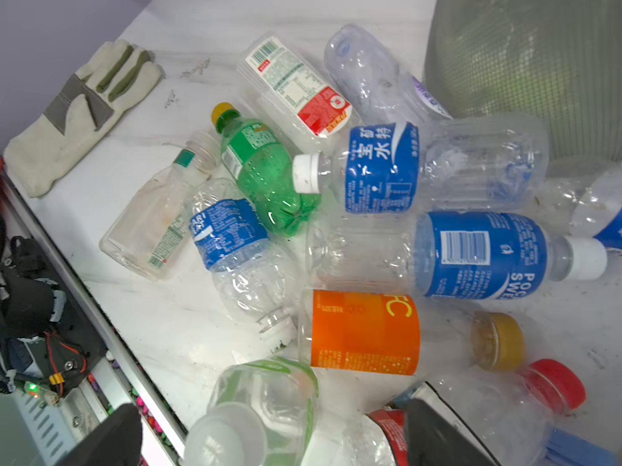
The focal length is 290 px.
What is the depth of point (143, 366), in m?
0.314
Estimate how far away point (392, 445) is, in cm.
19.6
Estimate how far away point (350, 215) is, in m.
0.246
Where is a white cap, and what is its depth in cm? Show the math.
Location: (589, 265)
Edge pixels: (585, 279), (586, 238)
Size in the image = √((586 - 585)² + (279 - 238)²) = 41 px
Actual size ≈ 2.8 cm
Depth = focal length × actual size / size in the image = 290 × 2.8 / 41 = 19.8 cm
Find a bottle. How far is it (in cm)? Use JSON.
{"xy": [248, 438], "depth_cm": 12.6}
